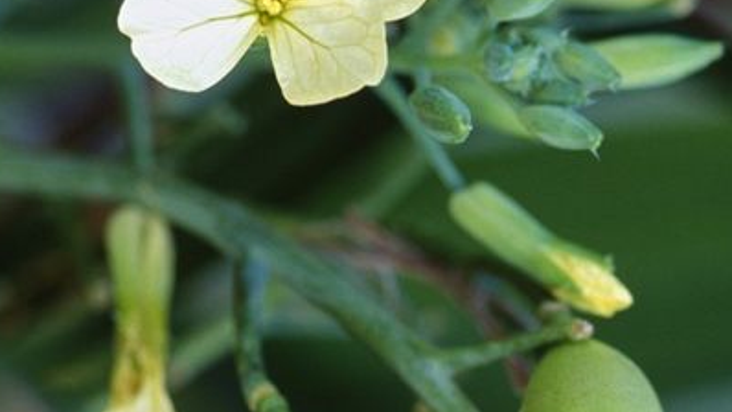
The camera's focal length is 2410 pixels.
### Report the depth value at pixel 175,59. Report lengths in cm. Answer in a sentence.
That's 14.9 cm.

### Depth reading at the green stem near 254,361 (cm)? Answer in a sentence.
It's about 16.0 cm away.

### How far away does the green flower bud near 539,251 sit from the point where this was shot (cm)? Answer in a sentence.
It's about 16.5 cm away.

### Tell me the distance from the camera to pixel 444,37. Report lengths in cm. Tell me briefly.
About 16.9 cm from the camera.

